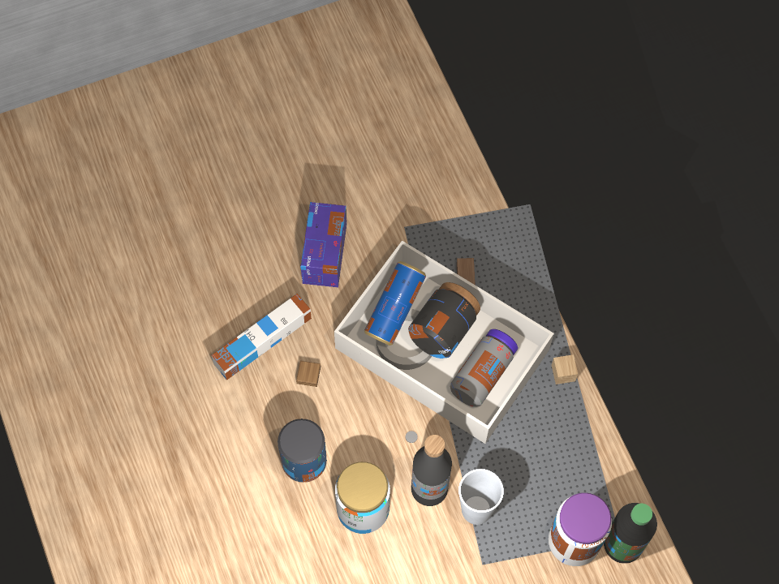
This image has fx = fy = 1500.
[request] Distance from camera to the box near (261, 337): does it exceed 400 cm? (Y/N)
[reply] N
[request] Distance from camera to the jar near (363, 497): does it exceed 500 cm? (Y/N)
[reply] N
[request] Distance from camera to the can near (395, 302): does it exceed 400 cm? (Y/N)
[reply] N
